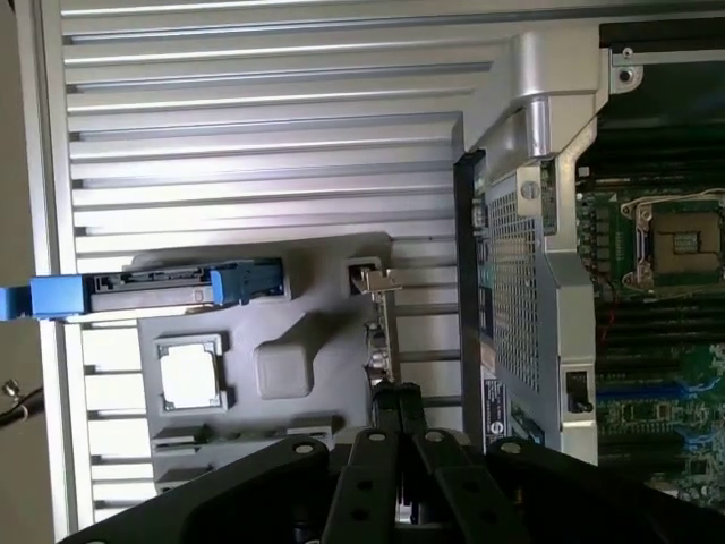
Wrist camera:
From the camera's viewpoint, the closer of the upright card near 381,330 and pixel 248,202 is the upright card near 381,330.
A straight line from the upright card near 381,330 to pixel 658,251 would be 23 centimetres long.
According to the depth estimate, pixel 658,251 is 35 centimetres from the camera.
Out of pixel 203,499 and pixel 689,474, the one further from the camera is pixel 689,474.
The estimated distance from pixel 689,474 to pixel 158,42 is 56 centimetres.
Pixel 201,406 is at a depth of 36 centimetres.
